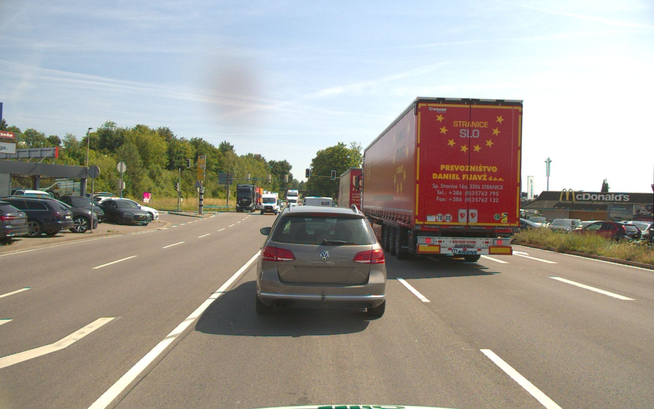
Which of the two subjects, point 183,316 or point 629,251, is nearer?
point 183,316

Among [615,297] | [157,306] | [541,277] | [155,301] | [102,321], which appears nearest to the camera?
[102,321]

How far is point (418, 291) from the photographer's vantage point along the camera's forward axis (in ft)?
32.4

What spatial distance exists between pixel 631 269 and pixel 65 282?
13.4 metres

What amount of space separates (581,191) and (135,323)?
5607 centimetres

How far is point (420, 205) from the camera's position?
509 inches

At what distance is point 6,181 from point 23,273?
26.1 metres

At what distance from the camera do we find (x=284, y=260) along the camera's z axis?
21.8ft

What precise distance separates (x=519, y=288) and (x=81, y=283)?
27.6 ft

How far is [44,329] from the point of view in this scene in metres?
6.74

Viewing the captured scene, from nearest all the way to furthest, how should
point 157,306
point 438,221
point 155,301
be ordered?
point 157,306 → point 155,301 → point 438,221

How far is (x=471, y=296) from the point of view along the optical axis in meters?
9.49

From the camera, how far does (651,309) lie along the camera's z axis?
848 cm

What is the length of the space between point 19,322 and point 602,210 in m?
54.9

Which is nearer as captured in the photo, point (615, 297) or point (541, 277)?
point (615, 297)

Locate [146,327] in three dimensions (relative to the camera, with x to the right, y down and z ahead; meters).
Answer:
(-2.27, 1.47, 6.72)

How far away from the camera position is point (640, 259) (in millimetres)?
15584

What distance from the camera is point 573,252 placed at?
19134 millimetres

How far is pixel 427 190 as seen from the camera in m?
13.0

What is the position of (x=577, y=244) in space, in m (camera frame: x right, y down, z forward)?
(8.65, 1.45, 19.43)

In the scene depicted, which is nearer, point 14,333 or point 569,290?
point 14,333

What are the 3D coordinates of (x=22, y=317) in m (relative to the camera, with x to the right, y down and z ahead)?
(-4.22, 1.51, 7.49)

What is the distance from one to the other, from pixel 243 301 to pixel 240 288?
4.10 feet
